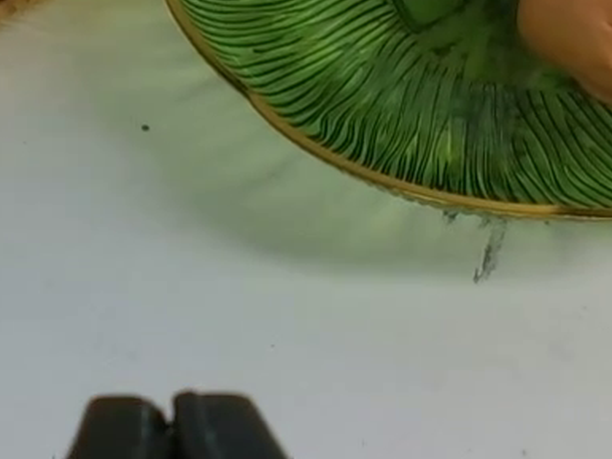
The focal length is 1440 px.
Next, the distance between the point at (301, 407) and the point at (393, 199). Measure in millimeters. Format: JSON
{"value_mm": 74}

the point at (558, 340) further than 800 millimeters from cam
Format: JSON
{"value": false}

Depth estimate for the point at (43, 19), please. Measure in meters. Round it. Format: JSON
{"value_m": 0.49}

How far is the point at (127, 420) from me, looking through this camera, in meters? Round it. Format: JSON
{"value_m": 0.11}

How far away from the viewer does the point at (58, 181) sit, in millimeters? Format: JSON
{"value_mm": 451}

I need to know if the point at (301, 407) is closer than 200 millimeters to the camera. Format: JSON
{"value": false}

